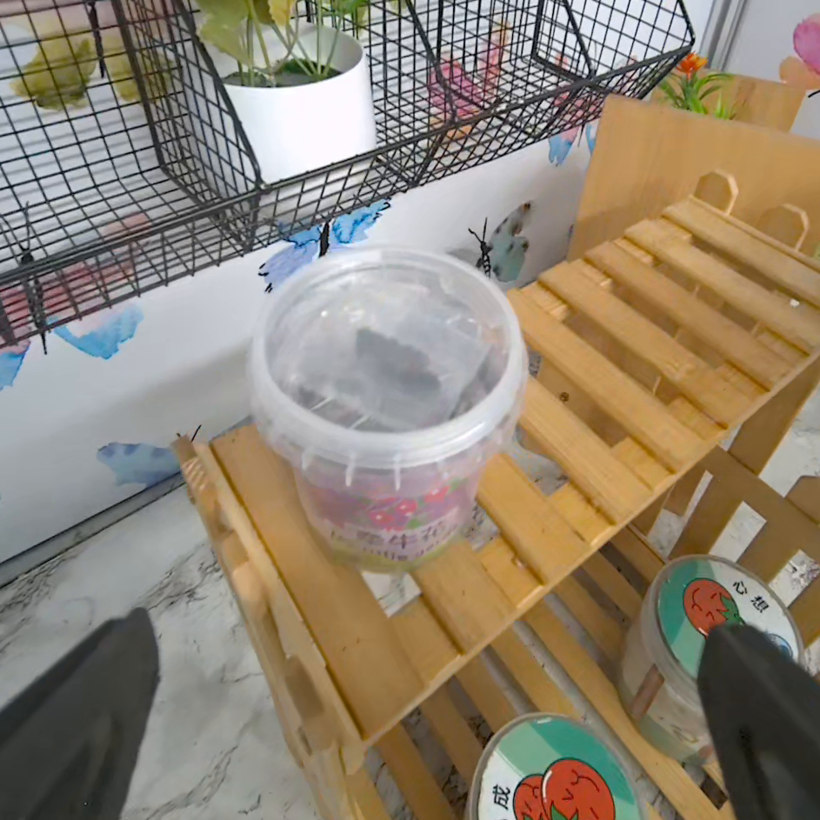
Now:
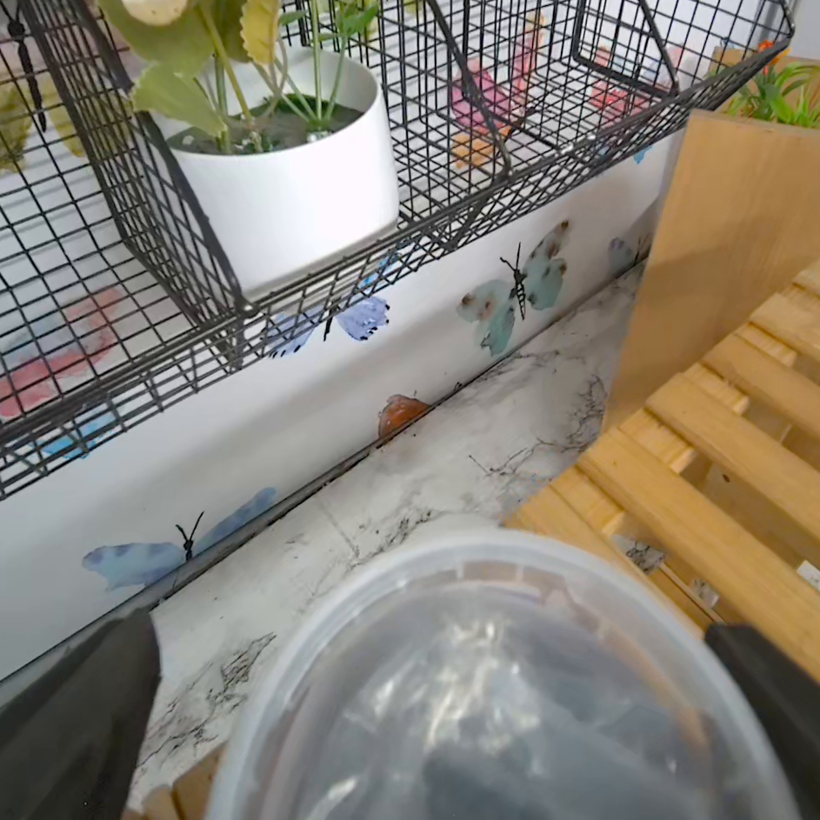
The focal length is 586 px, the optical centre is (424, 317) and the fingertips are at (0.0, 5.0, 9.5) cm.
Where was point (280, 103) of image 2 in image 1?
[292, 64]
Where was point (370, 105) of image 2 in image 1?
[354, 66]
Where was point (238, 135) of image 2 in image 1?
[262, 79]
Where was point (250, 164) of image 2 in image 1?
[269, 94]
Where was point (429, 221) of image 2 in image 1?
[393, 150]
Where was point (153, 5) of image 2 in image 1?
out of view
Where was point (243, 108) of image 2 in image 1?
[266, 63]
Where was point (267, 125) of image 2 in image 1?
[281, 78]
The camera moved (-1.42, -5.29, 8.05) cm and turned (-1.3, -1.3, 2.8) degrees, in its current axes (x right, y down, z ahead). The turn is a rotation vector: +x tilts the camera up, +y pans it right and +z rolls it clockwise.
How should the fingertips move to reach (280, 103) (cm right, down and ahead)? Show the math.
Same point in image 1: (292, 64)
Lens distortion: small, but non-square pixels can throw off triangulation
Depth by eye: about 21.3 cm
Right of the camera: about -5.2 cm
Down from the camera: about -7.3 cm
Offset = (right, down, depth) - fingertips = (-5.2, -7.3, 21.3) - (0.0, 5.0, 9.5) = (-5.2, -12.3, 11.8) cm
Between the fingers? no
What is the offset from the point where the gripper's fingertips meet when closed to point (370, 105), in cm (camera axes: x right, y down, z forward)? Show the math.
Same point in image 1: (354, 66)
Lens distortion: small, but non-square pixels can throw off triangulation
Depth by eye: about 21.5 cm
Right of the camera: about -2.0 cm
Down from the camera: about -7.3 cm
Offset = (right, down, depth) - fingertips = (-2.0, -7.3, 21.5) - (0.0, 5.0, 9.5) = (-2.0, -12.3, 12.0) cm
Between the fingers? no
